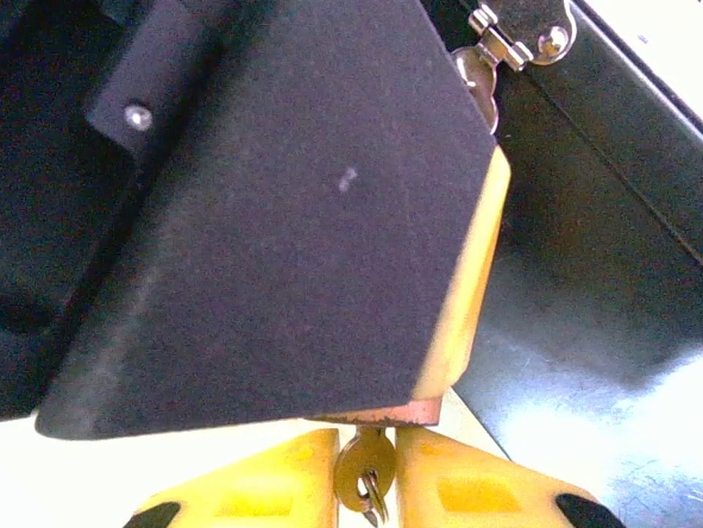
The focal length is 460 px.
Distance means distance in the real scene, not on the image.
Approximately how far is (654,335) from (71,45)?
12.1 centimetres

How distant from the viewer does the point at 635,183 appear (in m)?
0.096

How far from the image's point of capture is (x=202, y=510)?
2.44 inches

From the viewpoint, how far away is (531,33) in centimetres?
9.4

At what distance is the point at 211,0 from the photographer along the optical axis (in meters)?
0.045

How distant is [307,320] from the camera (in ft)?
0.152

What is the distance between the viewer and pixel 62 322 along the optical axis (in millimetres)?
40

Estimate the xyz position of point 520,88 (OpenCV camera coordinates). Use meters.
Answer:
(0.037, -0.038, 0.101)

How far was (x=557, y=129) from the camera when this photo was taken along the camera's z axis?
0.100 m

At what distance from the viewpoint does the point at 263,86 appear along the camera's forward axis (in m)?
0.043

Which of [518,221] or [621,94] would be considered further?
[518,221]

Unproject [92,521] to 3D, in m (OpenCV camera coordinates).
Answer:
(-0.082, 0.082, 0.146)

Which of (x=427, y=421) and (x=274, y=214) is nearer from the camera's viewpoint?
(x=274, y=214)

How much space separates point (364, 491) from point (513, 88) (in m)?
0.088

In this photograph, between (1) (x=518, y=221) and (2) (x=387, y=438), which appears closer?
(2) (x=387, y=438)

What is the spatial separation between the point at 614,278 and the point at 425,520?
7.6 cm

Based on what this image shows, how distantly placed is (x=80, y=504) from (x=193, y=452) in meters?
0.036

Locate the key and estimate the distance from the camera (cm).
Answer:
(363, 466), 8.1 cm
